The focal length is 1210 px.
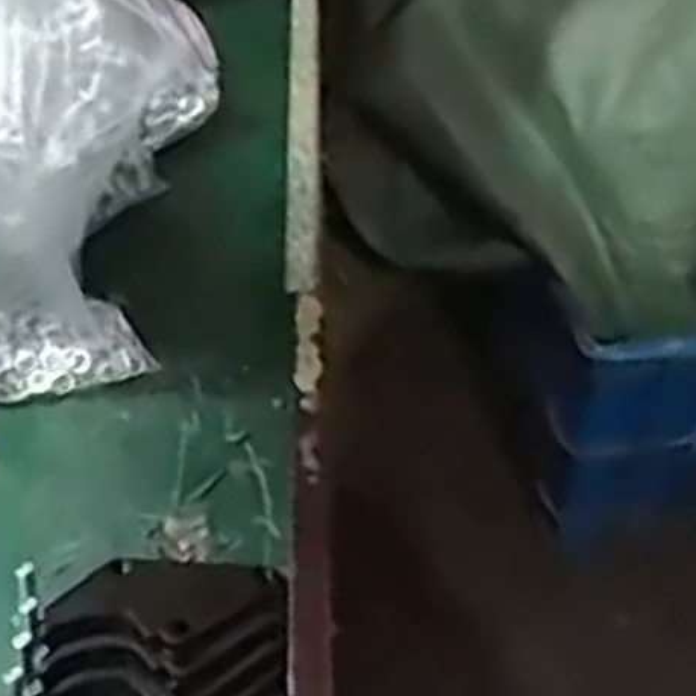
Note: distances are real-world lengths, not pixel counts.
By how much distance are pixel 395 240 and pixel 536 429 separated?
0.298 metres

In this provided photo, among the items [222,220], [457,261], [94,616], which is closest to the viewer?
[94,616]

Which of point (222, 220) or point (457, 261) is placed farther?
point (457, 261)

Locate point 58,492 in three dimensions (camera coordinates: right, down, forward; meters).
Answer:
(-0.145, 0.073, 0.638)

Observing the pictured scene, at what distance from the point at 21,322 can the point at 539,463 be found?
33.39 inches

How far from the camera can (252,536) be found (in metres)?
0.615

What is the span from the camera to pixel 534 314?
1239 mm

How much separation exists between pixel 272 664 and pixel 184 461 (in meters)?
0.132

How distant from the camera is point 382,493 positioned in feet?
4.602

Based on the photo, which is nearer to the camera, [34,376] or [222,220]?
[34,376]

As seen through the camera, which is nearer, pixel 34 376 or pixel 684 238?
pixel 34 376

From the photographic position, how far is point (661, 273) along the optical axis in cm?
120.4

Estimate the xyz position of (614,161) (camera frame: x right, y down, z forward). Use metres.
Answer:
(0.255, -0.179, 1.138)

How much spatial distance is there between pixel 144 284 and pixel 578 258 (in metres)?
0.639

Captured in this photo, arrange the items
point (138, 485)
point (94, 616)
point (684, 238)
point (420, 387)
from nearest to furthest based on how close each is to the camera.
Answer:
point (94, 616) < point (138, 485) < point (684, 238) < point (420, 387)

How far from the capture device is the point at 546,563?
1.401m

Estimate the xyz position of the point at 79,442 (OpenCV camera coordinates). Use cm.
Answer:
(-14.0, 4.9, 66.0)

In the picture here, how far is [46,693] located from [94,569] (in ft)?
0.243

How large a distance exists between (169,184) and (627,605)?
82.6cm

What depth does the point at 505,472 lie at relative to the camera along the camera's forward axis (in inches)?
56.01

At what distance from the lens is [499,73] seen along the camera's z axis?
47.97 inches

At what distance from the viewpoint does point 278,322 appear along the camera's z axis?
708 millimetres

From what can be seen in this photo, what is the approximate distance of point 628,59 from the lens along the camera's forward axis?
115.4 centimetres
